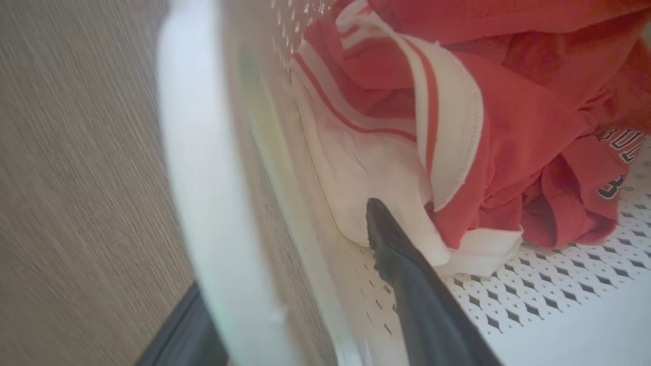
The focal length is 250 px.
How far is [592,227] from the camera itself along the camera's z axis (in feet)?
0.50

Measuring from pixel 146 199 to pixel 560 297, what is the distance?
30.9cm

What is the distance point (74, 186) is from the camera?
0.21 meters

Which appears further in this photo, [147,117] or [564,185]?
[147,117]

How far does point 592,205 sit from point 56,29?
1.296ft

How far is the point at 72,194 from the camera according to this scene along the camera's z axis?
209 millimetres

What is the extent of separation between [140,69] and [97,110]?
0.161ft

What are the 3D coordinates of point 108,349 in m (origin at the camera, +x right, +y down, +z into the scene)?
(-0.235, 0.193, 0.256)

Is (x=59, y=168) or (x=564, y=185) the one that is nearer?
(x=564, y=185)

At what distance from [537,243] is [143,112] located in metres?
0.30

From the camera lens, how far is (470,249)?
0.15m

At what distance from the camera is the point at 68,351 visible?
9.81 inches

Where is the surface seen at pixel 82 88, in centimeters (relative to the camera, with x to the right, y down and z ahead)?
(-19.0, -6.8, 18.8)

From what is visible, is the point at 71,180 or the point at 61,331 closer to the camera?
the point at 71,180

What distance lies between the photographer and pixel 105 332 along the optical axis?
24.9 cm

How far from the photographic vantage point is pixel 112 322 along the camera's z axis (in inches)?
9.75

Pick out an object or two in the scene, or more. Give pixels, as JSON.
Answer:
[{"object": "white handle", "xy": [198, 153]}]

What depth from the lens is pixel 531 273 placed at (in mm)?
149
